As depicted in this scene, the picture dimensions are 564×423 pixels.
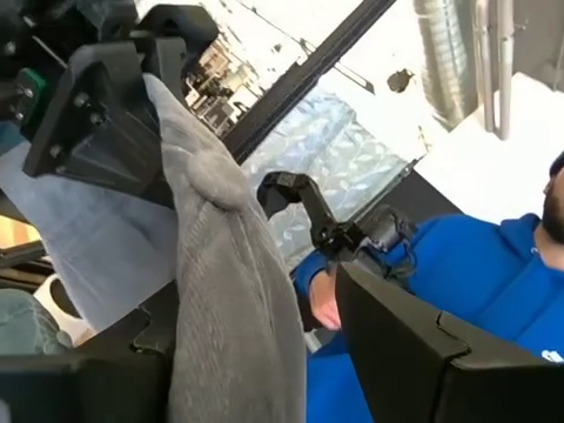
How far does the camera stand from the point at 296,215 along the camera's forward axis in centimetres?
259.9

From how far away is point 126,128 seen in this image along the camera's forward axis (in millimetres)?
141

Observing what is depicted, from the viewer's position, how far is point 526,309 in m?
0.723

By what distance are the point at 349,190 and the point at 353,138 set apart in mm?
339

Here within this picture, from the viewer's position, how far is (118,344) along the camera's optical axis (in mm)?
58

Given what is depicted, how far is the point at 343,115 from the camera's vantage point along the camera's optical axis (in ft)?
8.227

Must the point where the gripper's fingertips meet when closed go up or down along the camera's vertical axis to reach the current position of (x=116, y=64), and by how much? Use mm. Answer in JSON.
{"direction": "up", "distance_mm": 73}

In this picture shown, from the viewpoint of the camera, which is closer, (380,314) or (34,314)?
(380,314)

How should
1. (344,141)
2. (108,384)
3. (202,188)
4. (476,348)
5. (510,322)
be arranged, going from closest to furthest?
(108,384)
(476,348)
(202,188)
(510,322)
(344,141)

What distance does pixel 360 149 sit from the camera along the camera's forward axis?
2478 millimetres

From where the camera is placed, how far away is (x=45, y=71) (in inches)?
5.15

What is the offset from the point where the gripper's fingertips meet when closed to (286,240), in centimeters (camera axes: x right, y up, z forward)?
(2.0, -17.7, 249.5)

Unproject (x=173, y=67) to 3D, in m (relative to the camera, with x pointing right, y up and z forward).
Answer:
(-0.050, 0.066, 0.171)

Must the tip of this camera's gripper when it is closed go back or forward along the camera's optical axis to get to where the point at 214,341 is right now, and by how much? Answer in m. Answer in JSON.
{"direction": "back", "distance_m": 0.040}

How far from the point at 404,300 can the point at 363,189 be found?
245.2 centimetres

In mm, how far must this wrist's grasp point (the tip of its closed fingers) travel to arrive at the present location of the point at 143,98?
90

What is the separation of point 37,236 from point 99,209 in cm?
63.4

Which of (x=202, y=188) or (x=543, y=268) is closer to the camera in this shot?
(x=202, y=188)

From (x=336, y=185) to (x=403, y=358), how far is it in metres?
2.486

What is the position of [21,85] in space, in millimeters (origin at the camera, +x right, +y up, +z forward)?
(-93, 45, 128)

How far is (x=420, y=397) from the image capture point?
0.226 feet

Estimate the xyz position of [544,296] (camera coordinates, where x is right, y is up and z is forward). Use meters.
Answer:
(0.479, -0.157, 0.733)

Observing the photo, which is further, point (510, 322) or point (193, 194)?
point (510, 322)

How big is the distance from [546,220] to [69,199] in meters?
0.853

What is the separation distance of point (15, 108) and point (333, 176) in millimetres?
2448

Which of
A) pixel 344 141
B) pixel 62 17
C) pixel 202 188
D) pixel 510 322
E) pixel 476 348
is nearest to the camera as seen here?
pixel 476 348

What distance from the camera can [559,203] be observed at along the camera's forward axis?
0.737 m
